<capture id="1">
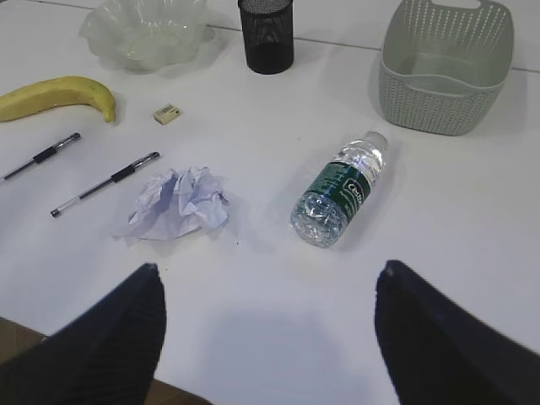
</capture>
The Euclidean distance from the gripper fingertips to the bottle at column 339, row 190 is thirteen inches.
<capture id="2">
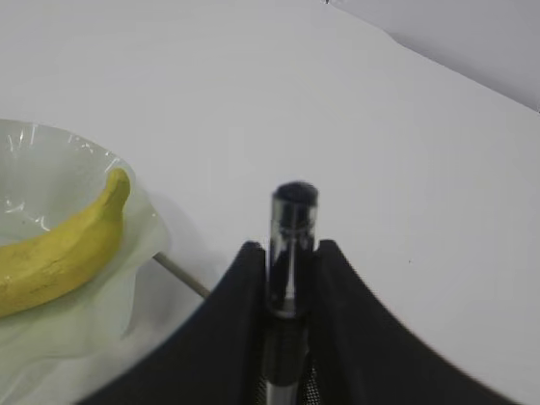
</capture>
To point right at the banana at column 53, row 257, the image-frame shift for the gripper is down.
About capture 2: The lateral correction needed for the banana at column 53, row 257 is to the left.
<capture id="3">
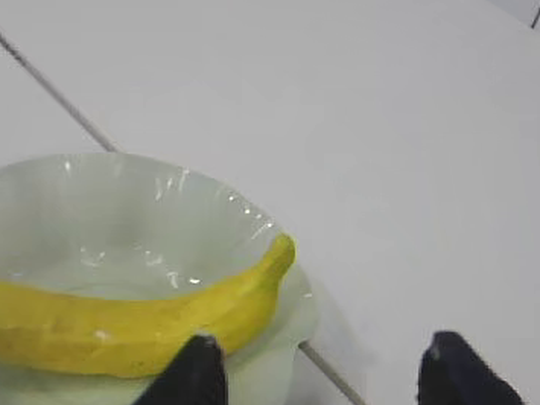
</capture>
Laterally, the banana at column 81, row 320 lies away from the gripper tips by five inches left.
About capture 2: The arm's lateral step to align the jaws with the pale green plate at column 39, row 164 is seven inches left.
